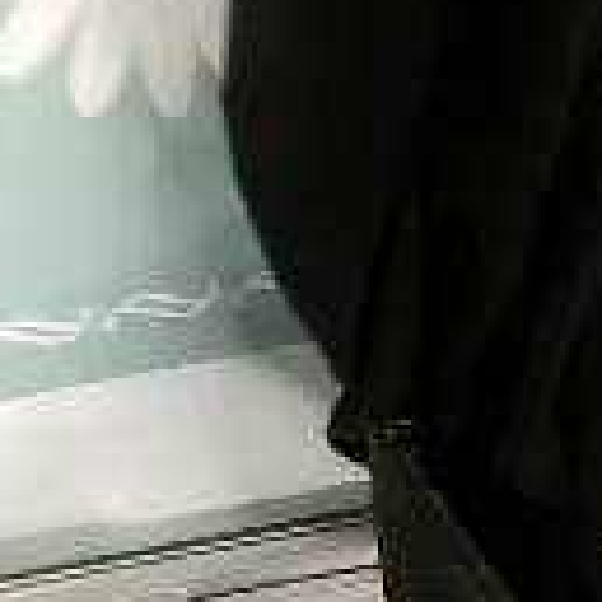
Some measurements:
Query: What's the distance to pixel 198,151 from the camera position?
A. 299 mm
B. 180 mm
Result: A
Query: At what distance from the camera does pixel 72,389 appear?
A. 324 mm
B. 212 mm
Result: A
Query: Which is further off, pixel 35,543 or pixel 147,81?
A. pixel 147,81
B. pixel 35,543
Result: B
